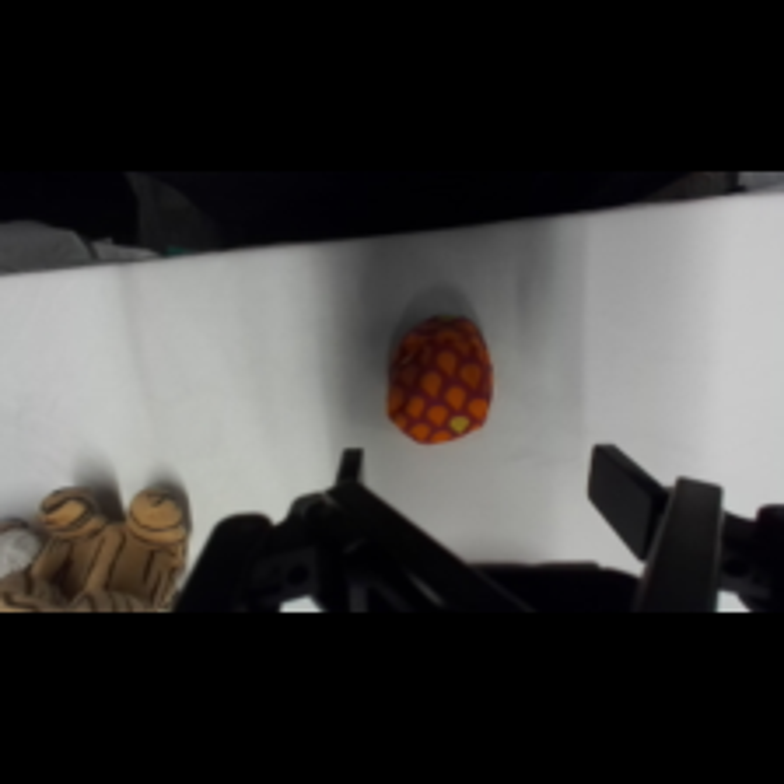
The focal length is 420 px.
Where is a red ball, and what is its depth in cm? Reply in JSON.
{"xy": [439, 379], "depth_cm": 21.4}
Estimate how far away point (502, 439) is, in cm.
27.6
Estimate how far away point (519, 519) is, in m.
0.287
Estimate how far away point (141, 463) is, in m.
0.276
